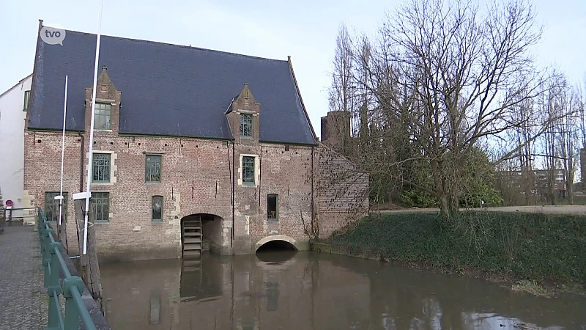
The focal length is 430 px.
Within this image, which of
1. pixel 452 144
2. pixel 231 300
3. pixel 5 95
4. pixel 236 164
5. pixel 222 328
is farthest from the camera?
pixel 5 95

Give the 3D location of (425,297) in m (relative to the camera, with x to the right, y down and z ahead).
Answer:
(3.38, 3.38, 11.04)

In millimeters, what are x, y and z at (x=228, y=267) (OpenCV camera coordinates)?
(-2303, 3672, 15523)

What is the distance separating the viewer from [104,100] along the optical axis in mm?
15836

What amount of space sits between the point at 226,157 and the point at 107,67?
6071 millimetres

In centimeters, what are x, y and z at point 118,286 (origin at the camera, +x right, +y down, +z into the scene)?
(-499, 346, 1234)

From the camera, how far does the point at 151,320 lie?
30.6ft

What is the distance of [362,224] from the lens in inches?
755

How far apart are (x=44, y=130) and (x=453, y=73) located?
1380cm

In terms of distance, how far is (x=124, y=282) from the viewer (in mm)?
12805

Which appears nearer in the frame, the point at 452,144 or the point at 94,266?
the point at 94,266

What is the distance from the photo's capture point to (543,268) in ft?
38.6

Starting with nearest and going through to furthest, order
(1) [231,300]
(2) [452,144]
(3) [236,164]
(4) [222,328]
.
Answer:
1. (4) [222,328]
2. (1) [231,300]
3. (2) [452,144]
4. (3) [236,164]

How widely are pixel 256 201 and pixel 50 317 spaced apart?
1510 cm

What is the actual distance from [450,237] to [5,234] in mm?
13779

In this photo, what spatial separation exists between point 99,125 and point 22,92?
950cm

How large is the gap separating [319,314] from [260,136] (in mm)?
10258

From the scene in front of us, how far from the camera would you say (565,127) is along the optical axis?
73.4 ft

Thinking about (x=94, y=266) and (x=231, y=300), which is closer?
(x=94, y=266)

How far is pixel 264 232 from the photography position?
61.0ft

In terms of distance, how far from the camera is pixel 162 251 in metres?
16.7

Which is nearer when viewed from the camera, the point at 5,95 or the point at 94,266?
the point at 94,266

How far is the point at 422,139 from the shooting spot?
13273 mm
